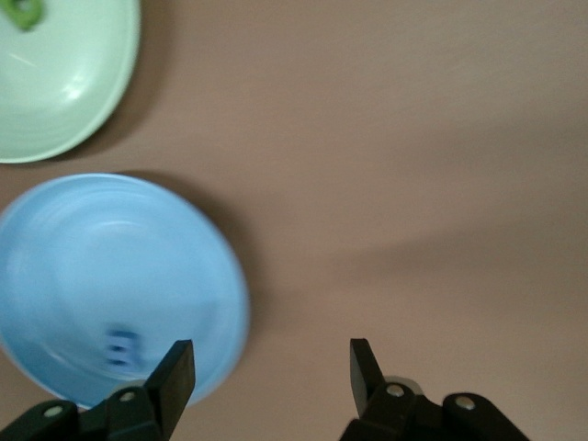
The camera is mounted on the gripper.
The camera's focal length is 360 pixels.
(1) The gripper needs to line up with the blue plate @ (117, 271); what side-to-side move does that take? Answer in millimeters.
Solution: Left by 130mm
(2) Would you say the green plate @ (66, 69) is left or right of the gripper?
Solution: Left
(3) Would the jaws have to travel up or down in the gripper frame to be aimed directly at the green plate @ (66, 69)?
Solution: Up
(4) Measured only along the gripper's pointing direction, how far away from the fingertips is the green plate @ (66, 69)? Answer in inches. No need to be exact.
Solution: 4in
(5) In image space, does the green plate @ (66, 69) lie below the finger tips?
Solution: No
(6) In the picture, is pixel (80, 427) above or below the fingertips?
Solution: Below
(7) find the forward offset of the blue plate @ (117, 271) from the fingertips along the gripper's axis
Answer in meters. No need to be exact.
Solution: 0.12m
